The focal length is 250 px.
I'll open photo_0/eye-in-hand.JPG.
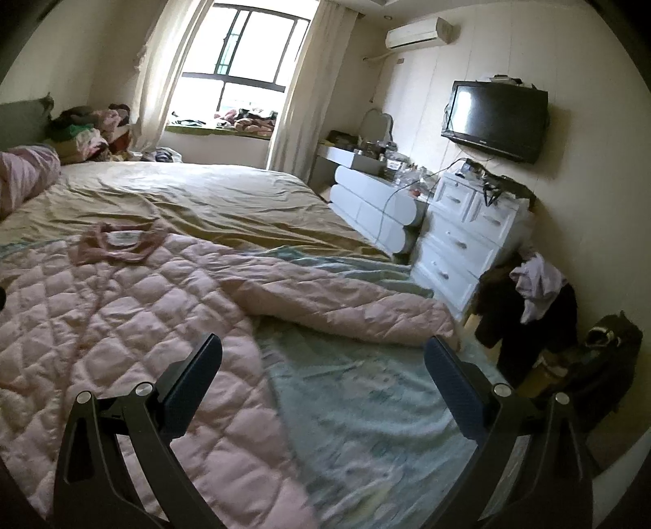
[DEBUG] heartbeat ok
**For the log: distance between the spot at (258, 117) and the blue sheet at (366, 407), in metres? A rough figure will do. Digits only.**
2.9

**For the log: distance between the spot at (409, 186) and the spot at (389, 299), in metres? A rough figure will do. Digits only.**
1.5

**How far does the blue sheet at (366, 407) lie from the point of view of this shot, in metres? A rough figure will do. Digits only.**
0.3

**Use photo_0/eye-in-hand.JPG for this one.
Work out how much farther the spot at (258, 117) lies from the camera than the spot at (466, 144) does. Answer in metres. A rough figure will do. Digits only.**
1.0

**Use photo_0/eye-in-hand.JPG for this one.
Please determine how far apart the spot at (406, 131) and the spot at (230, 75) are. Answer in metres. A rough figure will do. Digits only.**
2.4

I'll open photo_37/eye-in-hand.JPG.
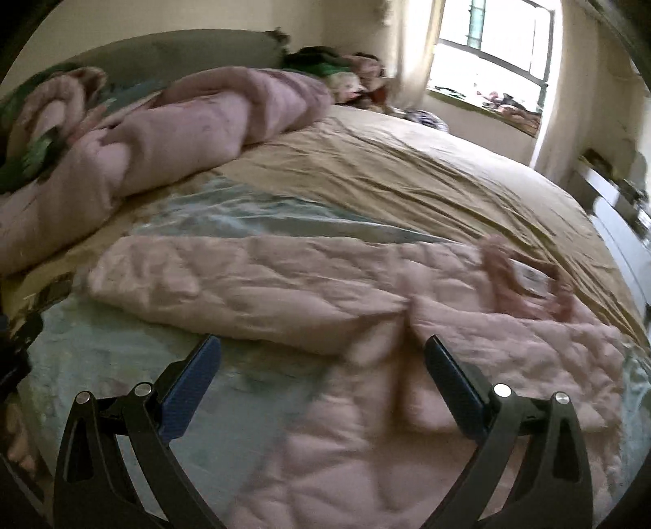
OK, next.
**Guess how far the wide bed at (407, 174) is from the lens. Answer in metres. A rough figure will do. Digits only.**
0.6

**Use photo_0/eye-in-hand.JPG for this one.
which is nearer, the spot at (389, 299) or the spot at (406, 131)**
spot at (389, 299)

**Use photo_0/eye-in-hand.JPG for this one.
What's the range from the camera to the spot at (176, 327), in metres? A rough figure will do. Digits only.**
0.3

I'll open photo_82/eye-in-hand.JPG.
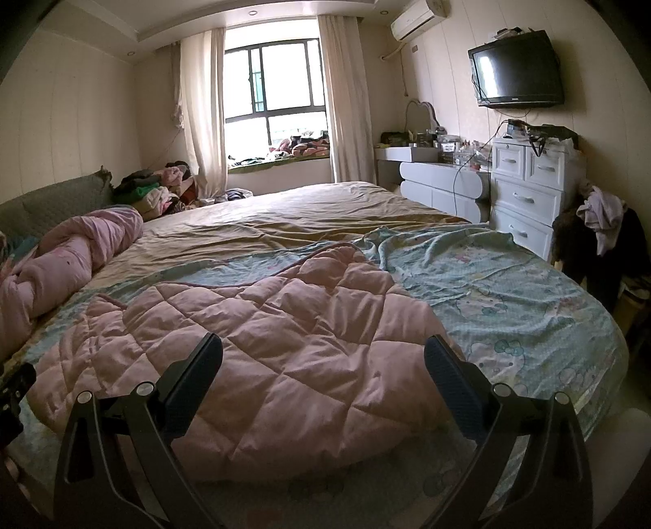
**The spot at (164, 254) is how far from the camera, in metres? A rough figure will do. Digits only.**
0.8

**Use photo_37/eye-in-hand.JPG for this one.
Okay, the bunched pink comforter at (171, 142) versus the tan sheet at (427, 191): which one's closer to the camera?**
bunched pink comforter

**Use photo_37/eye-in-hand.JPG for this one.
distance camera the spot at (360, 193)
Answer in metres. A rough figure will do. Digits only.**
0.5

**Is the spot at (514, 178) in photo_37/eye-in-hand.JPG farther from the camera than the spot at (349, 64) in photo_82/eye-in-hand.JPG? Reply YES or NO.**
NO

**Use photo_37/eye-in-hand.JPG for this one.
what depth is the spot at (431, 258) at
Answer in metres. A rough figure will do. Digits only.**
0.3

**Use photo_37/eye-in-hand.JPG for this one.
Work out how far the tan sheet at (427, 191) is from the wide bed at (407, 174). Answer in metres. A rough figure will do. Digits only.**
0.1

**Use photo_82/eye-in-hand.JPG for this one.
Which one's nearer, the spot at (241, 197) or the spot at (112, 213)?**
spot at (112, 213)

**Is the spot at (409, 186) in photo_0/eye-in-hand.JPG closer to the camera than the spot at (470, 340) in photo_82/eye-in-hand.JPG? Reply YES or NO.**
NO

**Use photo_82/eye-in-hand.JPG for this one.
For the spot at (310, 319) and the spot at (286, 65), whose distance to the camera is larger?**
spot at (286, 65)

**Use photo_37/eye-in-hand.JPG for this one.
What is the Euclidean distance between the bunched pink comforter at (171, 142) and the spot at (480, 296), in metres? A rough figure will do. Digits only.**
0.7

